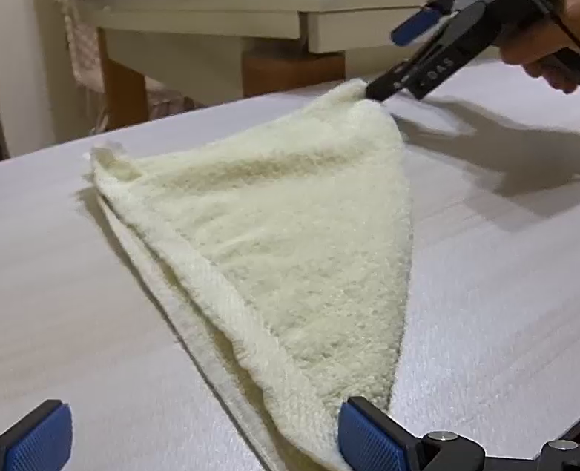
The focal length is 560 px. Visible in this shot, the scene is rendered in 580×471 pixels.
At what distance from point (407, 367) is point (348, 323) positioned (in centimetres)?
2.9

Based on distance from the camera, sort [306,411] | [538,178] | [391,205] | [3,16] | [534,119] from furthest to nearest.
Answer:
[3,16]
[534,119]
[538,178]
[391,205]
[306,411]

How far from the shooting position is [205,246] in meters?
0.255

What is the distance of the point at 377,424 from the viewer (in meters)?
0.128

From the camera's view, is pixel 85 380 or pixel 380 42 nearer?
pixel 85 380

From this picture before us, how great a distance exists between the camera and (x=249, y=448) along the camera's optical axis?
16.2cm

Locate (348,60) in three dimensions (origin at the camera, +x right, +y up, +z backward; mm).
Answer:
(64, 179, -550)

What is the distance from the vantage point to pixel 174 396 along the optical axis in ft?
0.592

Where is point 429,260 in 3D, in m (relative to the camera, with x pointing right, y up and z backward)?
(0.064, -0.011, -0.249)

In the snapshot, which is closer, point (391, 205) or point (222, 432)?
point (222, 432)

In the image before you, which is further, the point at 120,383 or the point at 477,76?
the point at 477,76

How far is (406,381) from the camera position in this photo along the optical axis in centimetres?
18.6

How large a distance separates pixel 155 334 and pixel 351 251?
3.67 inches

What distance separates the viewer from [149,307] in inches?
8.79

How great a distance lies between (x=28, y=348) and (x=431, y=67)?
0.308 metres

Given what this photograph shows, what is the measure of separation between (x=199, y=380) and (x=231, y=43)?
46.0 centimetres

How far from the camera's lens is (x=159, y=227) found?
0.262 m

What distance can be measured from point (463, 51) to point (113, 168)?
0.241 m

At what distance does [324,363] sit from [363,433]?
59mm

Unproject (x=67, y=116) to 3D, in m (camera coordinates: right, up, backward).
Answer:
(-0.767, 0.430, -1.807)

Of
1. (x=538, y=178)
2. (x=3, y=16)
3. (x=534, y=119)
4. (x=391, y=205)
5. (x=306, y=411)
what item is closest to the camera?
(x=306, y=411)

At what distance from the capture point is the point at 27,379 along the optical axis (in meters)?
0.184

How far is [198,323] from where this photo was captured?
0.211m
